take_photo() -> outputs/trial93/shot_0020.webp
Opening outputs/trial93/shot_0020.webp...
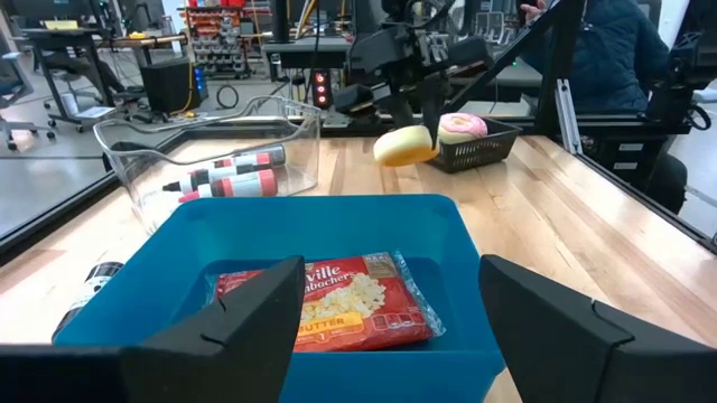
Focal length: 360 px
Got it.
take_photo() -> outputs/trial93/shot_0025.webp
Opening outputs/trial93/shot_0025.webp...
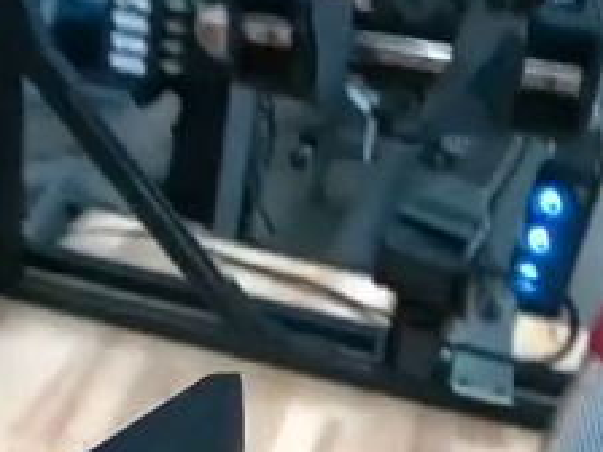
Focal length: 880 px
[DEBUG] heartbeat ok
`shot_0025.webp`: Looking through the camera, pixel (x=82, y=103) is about 27 inches away.
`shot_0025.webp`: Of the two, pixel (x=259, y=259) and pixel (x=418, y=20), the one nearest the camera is pixel (x=418, y=20).
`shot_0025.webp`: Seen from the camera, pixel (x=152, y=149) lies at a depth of 77 inches.
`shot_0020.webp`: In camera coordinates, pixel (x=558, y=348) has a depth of 3 inches.
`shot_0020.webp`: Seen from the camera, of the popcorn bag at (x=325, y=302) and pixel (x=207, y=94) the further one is pixel (x=207, y=94).
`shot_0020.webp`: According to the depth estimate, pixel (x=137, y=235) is 16 inches from the camera.
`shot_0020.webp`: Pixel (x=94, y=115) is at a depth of 148 inches.
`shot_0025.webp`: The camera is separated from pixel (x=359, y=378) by 28 inches.
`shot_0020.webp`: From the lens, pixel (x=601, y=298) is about 12 inches away.
